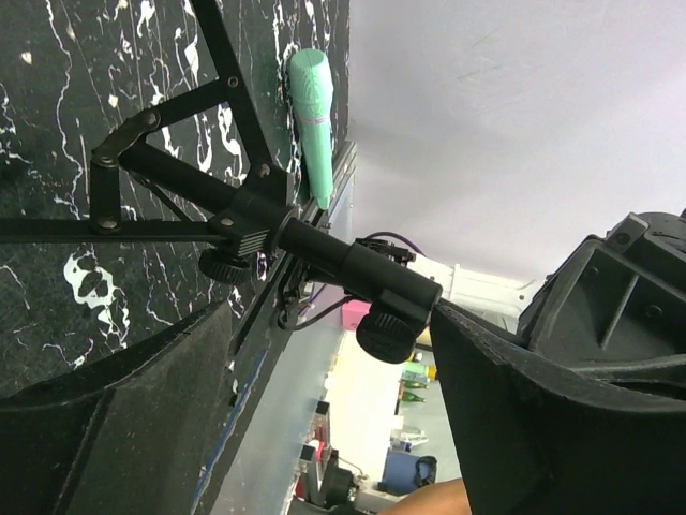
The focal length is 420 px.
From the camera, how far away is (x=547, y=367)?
0.088 m

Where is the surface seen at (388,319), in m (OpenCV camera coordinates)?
(0.020, 0.022, 0.156)

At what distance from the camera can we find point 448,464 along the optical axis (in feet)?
8.138

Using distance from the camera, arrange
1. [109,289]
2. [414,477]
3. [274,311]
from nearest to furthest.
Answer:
1. [109,289]
2. [274,311]
3. [414,477]

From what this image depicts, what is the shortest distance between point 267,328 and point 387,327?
386 millimetres

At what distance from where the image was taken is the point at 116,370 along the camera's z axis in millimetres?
84

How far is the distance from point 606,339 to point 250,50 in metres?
0.331

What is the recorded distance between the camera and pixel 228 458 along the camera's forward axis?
47.0cm

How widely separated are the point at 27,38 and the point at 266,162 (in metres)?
0.111

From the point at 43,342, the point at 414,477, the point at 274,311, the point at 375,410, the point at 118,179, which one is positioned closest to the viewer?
the point at 118,179

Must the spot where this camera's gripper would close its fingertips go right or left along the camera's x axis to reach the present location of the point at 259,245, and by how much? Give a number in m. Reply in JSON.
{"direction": "left", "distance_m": 0.027}

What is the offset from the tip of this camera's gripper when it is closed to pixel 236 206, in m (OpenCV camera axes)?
(-0.035, -0.039, 0.009)

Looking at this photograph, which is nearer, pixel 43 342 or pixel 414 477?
pixel 43 342

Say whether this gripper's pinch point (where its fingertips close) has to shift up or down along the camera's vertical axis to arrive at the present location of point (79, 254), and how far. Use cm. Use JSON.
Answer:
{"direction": "up", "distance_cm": 2.1}

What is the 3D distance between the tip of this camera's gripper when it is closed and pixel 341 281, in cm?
2.1

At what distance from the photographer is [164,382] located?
90mm

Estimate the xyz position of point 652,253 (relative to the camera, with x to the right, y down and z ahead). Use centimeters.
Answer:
(14.5, -0.3, 18.9)

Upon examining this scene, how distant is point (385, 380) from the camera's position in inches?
104.50

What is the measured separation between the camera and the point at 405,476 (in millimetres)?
2320

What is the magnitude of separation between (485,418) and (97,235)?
12.7cm

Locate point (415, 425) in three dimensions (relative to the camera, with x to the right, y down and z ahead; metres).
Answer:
(0.505, 1.033, 2.631)

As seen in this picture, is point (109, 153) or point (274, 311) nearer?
point (109, 153)

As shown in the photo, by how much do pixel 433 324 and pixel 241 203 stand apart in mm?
83

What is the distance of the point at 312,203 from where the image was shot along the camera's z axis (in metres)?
0.616

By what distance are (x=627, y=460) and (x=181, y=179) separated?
0.159 metres

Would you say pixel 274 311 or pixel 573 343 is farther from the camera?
pixel 274 311

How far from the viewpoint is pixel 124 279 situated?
0.829 ft
